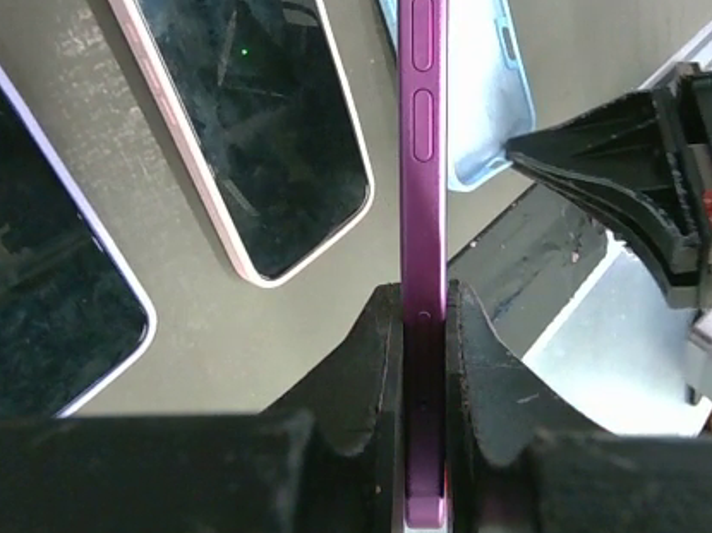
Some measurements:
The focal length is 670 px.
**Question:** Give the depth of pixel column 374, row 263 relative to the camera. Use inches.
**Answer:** Around 13.4 in.

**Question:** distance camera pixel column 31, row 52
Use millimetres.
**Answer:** The camera is 203 mm from pixel column 31, row 52.

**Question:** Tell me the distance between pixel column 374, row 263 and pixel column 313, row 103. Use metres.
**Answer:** roughly 0.099 m

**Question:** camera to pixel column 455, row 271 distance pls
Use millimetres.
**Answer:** Pixel column 455, row 271 sits about 390 mm away.

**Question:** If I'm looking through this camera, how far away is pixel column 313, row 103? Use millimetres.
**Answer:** I'd say 268 mm.

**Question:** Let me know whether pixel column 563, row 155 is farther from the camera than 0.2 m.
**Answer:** yes

